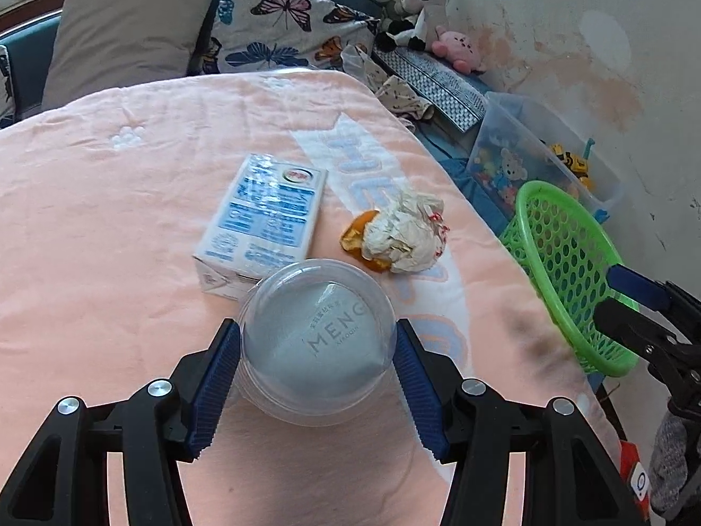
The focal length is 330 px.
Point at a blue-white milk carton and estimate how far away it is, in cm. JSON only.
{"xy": [264, 222], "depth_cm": 20.3}
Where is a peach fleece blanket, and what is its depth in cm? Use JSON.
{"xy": [49, 253], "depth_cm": 20.4}
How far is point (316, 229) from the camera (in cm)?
26.1
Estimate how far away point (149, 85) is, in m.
0.373
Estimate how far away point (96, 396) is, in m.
0.152
